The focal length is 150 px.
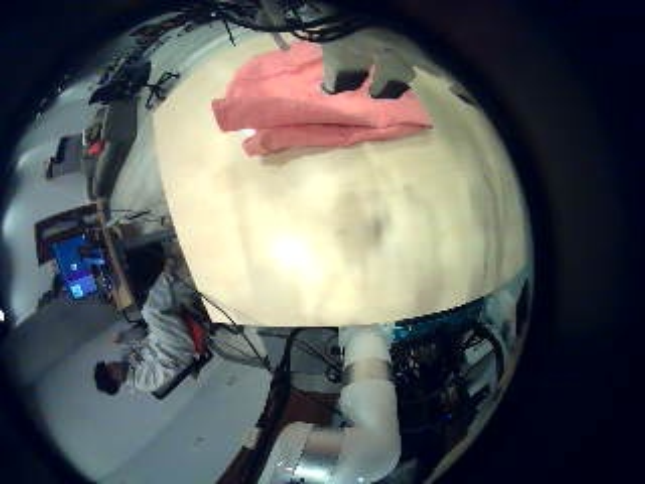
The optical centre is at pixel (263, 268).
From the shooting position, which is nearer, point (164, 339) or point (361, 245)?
point (361, 245)

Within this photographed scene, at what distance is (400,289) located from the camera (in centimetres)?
20.8

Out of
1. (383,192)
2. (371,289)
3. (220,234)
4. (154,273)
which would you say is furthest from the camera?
(154,273)

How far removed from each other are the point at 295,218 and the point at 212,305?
0.338 metres

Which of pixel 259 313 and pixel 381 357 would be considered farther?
pixel 259 313

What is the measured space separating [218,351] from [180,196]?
2008 millimetres

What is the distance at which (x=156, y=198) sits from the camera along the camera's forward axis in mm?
1495

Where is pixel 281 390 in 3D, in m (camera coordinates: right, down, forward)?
(0.030, 0.209, 0.213)

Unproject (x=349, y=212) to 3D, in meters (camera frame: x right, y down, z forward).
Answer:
(0.135, -0.088, 0.209)

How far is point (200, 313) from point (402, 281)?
66.28 inches

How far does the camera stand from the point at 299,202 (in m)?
0.237

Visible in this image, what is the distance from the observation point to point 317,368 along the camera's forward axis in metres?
0.565

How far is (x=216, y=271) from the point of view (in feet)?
1.227

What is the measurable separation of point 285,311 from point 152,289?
3.230 ft

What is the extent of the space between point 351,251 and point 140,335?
1.701 metres

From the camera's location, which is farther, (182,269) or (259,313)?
(182,269)

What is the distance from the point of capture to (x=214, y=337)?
173.2 cm

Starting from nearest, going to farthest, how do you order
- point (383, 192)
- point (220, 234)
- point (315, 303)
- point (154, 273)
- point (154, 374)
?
point (383, 192)
point (315, 303)
point (220, 234)
point (154, 374)
point (154, 273)

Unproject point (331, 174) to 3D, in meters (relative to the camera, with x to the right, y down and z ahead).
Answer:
(0.106, -0.147, 0.200)

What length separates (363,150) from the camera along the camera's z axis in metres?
0.164

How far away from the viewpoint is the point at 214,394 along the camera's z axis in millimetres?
1317

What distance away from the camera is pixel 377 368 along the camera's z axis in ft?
0.560

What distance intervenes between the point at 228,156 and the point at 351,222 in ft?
0.864
